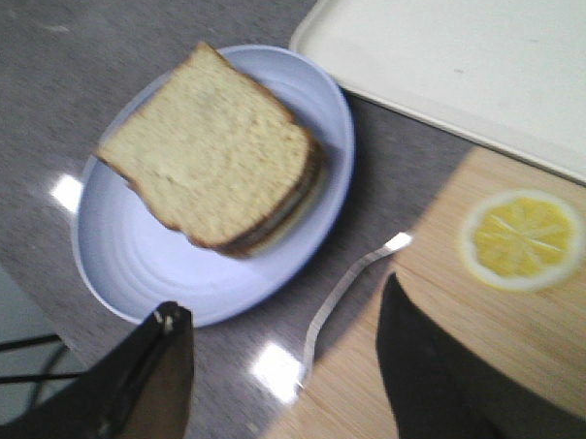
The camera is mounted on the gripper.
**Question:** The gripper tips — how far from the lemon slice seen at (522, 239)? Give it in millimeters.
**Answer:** Roughly 183 mm

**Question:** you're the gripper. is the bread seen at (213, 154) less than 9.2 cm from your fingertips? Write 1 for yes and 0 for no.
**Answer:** 0

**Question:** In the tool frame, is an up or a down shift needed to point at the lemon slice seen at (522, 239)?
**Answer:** Down

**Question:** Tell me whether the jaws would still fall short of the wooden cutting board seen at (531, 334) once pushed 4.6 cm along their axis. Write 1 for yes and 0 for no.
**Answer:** 1

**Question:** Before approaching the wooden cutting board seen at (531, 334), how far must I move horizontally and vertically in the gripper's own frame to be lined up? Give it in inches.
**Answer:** Right: 4.8 in and down: 2.8 in

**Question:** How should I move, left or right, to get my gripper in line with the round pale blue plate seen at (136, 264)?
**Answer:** Left

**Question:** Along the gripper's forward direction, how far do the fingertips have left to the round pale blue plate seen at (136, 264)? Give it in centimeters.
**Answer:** Roughly 22.9 cm

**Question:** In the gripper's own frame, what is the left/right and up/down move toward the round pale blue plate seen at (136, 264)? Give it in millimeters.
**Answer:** Left: 109 mm and down: 103 mm

